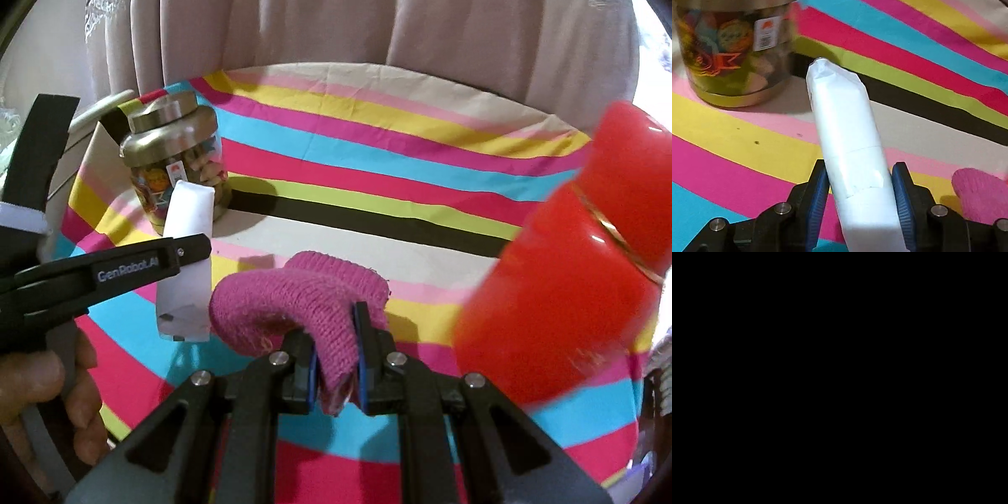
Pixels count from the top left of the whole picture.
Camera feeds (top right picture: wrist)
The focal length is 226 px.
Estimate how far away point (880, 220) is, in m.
0.10
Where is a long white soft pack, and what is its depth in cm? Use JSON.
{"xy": [853, 132], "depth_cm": 11.6}
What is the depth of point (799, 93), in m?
0.29
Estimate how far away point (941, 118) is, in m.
0.35
